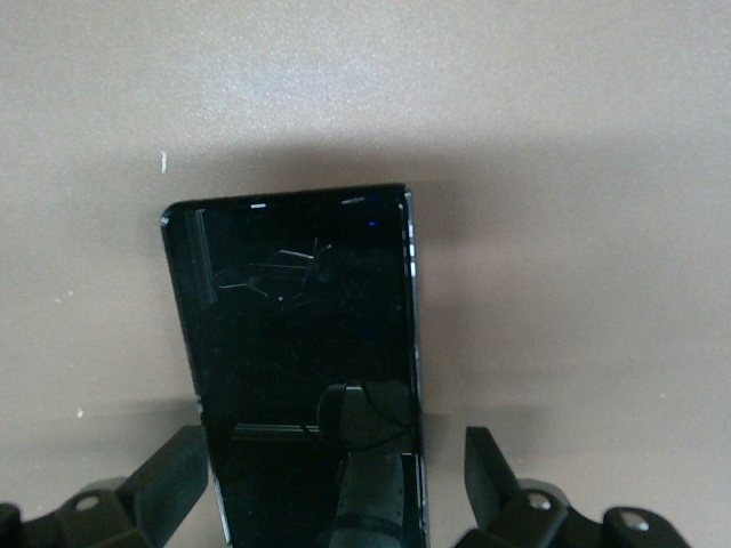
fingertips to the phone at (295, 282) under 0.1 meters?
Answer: Yes
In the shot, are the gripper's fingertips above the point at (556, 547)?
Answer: Yes
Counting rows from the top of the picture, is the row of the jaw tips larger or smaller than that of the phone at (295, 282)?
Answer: Larger
